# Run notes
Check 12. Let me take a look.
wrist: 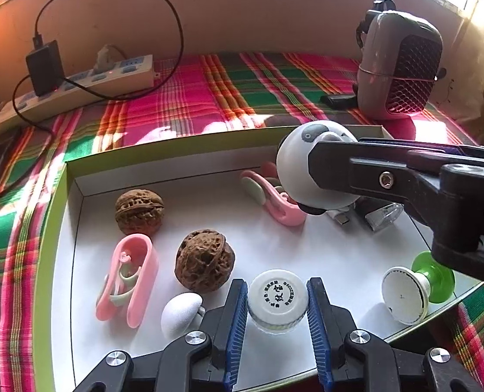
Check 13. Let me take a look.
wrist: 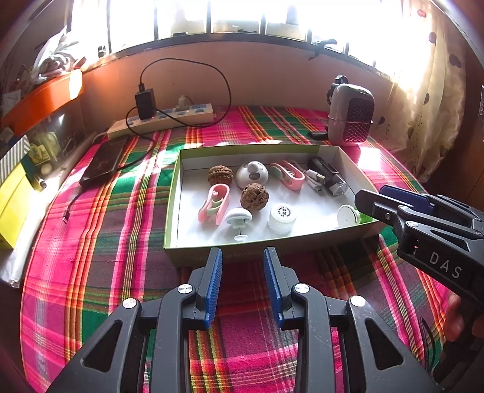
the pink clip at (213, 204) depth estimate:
19.5 cm
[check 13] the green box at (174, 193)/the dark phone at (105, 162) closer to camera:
The green box
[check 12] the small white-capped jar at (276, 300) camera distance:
10.4 cm
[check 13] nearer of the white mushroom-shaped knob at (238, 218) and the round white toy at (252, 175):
The white mushroom-shaped knob
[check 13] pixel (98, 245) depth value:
16.4 cm
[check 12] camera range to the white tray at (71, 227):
14.8 cm
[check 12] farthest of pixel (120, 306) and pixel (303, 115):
Pixel (303, 115)
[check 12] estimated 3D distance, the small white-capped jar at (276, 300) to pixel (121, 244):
8.5 cm
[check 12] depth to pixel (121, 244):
13.0 cm
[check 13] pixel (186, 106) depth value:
37.8 cm
